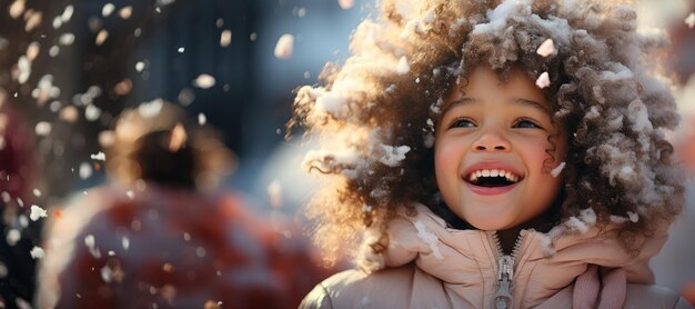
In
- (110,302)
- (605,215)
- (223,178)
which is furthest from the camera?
(223,178)

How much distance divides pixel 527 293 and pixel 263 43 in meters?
1.70

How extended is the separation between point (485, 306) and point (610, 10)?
60cm

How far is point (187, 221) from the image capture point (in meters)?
2.88

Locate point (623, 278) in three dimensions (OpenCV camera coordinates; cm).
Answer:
(49, 22, 202)

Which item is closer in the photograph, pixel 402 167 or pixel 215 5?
pixel 402 167

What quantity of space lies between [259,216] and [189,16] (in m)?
0.81

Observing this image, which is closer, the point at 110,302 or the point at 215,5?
the point at 110,302

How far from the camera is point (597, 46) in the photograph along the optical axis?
206cm

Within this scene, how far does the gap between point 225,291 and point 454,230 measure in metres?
0.92

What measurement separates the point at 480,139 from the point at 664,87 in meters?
0.38

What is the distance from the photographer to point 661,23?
2.39m

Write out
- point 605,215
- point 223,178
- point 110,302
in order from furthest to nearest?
point 223,178 > point 110,302 > point 605,215

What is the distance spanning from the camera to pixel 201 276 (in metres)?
2.83

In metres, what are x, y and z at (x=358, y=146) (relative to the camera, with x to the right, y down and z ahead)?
(0.02, -0.02, 2.23)

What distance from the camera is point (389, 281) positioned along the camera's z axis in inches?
84.4

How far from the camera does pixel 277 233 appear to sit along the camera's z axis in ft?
9.91

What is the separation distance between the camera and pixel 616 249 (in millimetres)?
2016

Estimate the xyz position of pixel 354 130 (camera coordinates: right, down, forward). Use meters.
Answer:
(0.01, -0.05, 2.25)

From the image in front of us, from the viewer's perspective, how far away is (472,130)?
209cm

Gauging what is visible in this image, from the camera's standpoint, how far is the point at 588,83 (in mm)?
2041

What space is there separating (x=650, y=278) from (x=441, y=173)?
0.43 metres

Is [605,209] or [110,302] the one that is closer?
[605,209]
